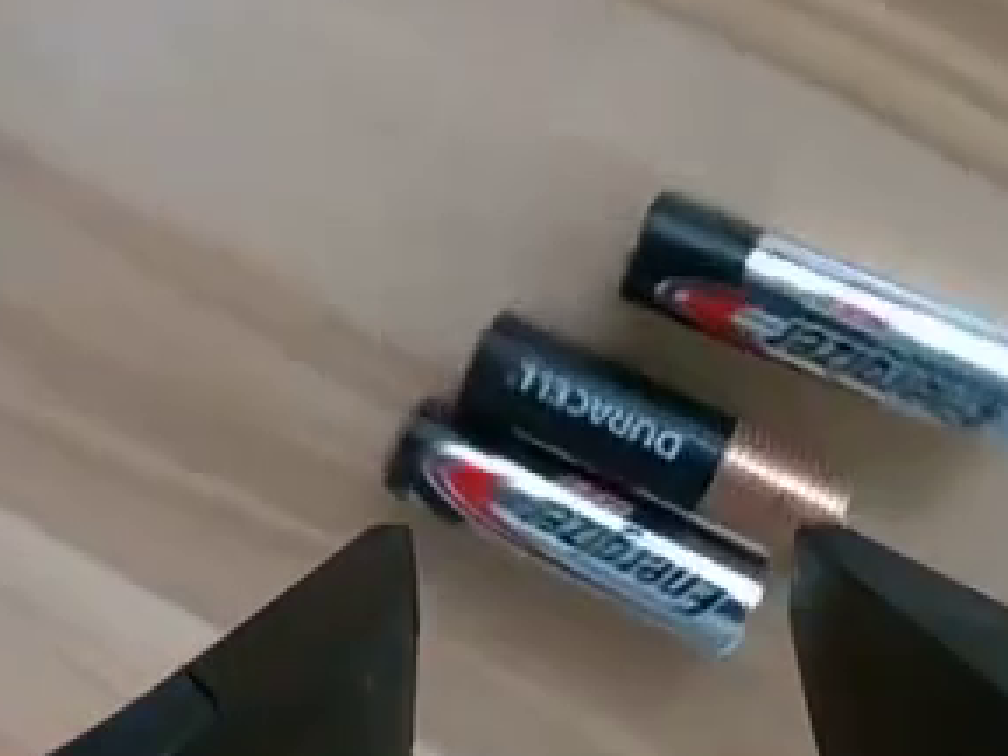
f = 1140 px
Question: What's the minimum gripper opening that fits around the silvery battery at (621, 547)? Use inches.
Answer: I'd estimate 0.5 inches.

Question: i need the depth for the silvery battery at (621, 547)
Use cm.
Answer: 14.1 centimetres, roughly.

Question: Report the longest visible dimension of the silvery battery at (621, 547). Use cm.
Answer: It's about 4.8 centimetres long.

